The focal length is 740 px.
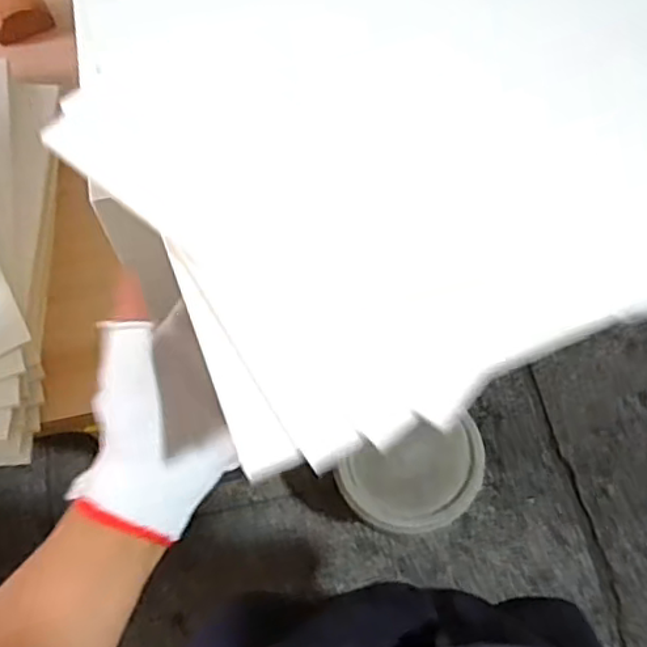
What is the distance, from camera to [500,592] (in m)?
1.433

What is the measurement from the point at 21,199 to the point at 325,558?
0.993 metres

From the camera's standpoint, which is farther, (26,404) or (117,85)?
(26,404)

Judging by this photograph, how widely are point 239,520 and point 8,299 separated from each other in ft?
3.053

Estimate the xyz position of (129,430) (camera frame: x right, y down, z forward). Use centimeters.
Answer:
(-10.1, 5.6, 39.2)

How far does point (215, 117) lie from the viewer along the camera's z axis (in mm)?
430

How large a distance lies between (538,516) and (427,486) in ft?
1.057

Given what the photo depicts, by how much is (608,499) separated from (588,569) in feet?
0.505

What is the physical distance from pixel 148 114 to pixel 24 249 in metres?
0.318

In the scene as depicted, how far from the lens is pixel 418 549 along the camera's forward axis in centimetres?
146.0

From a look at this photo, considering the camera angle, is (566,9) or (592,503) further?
(592,503)

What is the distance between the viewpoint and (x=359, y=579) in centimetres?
144.0

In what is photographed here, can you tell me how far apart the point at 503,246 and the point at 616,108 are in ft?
0.347

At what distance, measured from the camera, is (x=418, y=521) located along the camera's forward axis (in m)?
1.280

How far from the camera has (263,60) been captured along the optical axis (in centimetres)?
45.5

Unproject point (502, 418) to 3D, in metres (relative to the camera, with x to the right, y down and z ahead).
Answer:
(0.380, 0.200, 1.539)

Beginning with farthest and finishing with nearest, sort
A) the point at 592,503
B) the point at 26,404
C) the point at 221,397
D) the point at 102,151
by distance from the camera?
the point at 592,503
the point at 26,404
the point at 102,151
the point at 221,397

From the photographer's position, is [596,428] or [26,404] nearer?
[26,404]

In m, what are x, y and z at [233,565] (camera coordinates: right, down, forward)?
(-0.172, 0.474, 1.457)

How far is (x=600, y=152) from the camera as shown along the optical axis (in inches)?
15.22

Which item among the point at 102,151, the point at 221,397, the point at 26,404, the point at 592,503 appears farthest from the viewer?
the point at 592,503

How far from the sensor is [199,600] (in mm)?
1431

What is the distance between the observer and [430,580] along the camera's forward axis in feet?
4.716
